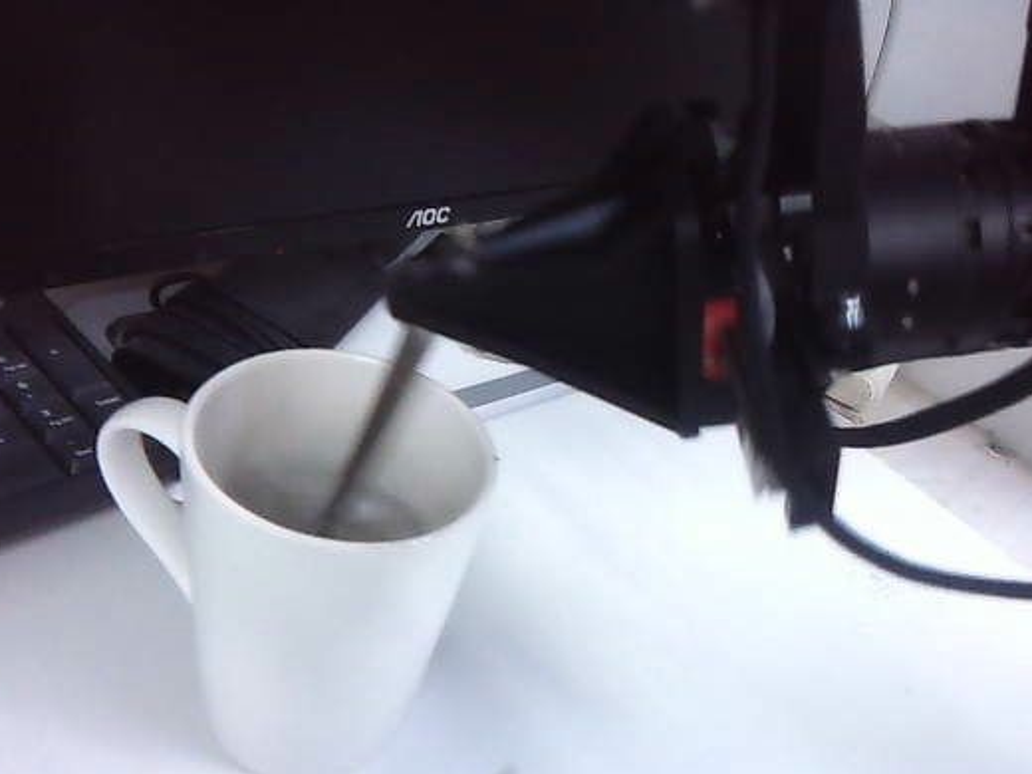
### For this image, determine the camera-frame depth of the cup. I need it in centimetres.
22.5

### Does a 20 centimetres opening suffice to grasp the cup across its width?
yes

